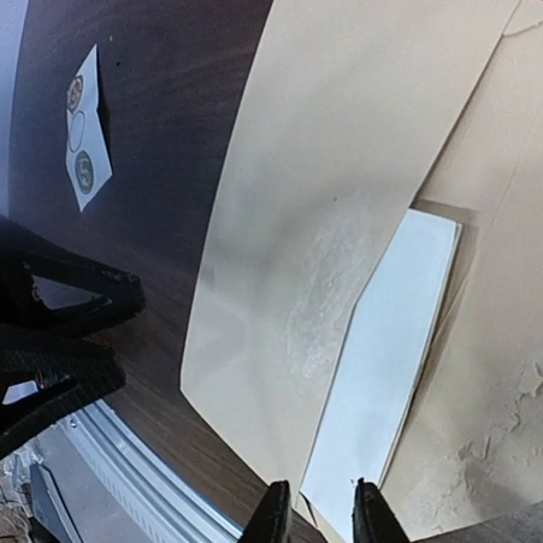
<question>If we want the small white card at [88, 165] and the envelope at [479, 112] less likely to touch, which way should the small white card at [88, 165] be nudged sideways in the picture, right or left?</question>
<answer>left</answer>
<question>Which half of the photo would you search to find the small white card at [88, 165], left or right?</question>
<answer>left</answer>
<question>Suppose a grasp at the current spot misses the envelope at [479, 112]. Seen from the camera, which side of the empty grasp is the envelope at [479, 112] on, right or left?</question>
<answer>right</answer>
